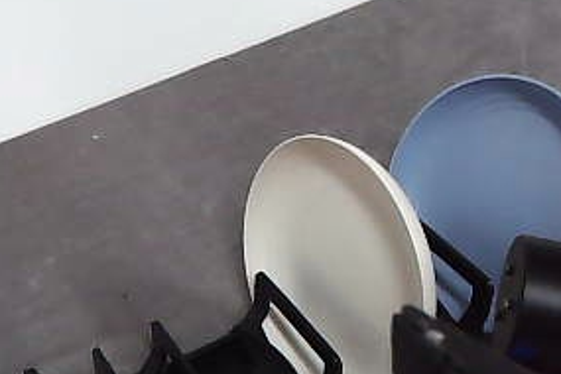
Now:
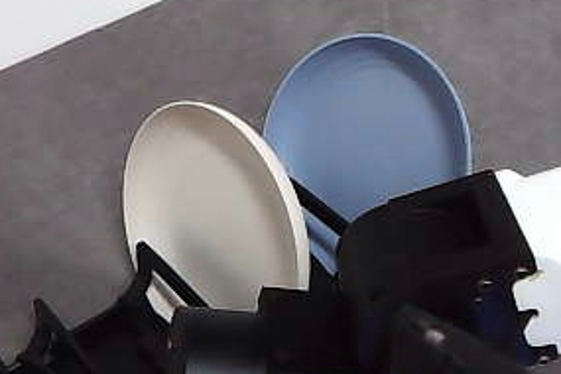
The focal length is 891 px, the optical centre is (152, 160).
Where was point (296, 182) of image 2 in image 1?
[422, 220]
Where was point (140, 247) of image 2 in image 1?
[259, 276]
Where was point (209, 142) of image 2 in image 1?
[334, 175]
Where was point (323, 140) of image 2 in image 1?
[453, 181]
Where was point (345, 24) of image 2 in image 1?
[478, 64]
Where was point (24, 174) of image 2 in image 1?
[145, 197]
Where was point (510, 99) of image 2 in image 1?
out of view
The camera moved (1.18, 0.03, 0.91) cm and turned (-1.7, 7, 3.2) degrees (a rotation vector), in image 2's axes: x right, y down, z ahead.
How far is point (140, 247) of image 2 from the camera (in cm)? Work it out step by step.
In image 1: (259, 276)
Lens distortion: small
Corrected for the turn = (259, 276) rotated by (1.7, -7, -3.2) degrees = (155, 245)
Disparity in x = 155 - 140 = 15 px
Pixels from centre = 155 - 152 = 3 px
Depth = (focal length * move right - pixels from centre * move ahead) / disparity = (891 * 1.18 - 3 * 0.91) / 15 = (1051.38 - 2.73) / 15 = 1048.65 / 15 = 69.9 cm
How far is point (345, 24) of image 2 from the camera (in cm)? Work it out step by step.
In image 1: (478, 64)
Lens distortion: small
Corrected for the turn = (478, 64) rotated by (1.7, -7, -3.2) degrees = (354, 27)
Disparity in x = 354 - 345 = 9 px, too small to triangulate
Estimated depth ≈ 102.1 cm
